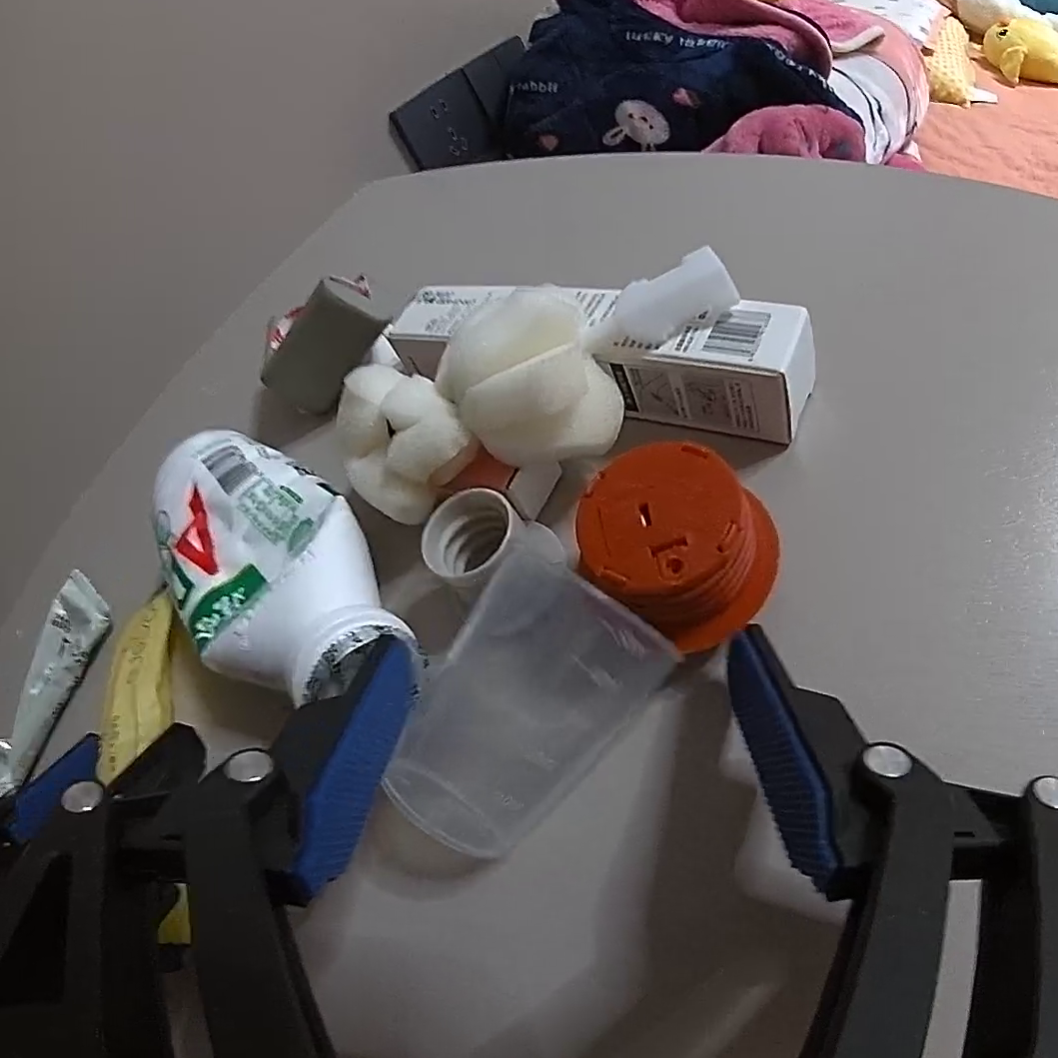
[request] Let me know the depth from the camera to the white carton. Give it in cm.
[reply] Around 14.7 centimetres.
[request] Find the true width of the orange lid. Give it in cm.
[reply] Somewhere near 4.4 centimetres.
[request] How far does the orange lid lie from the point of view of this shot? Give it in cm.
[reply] 11.4 centimetres or so.
